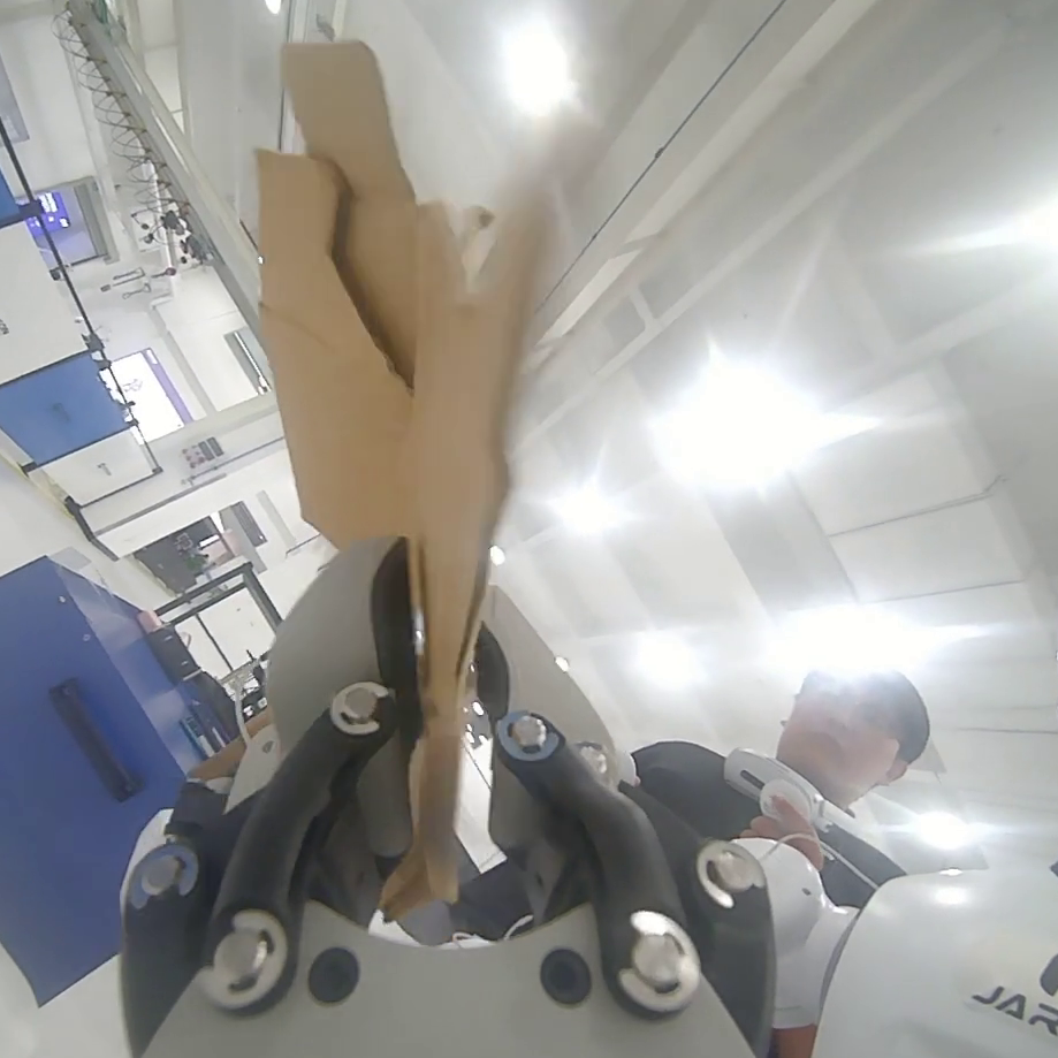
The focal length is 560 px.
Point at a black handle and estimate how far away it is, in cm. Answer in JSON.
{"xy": [118, 778], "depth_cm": 56.1}
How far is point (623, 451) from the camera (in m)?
5.126
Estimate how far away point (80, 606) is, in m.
0.608
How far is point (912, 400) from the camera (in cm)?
312.2
